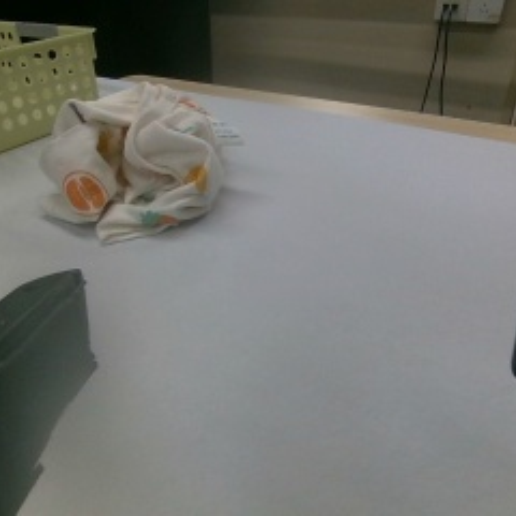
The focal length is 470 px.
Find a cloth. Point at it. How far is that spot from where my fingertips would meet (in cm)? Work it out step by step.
Where the fingertips would meet: at (294, 284), depth ≈ 11.2 cm
Cloth: at (130, 160), depth ≈ 28.7 cm
Forward = object depth - fingertip depth = 28.7 - 11.2 = 17.5 cm
Right of the fingertips ≈ -8.7 cm
Down from the fingertips ≈ -6.6 cm
Straight-line distance = √(forward² + right² + down²) = √(17.5² + (-8.7)² + (-6.6)²) = 20.6 cm
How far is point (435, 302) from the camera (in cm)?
22.8
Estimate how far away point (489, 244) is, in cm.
26.6
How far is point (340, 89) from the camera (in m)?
1.52
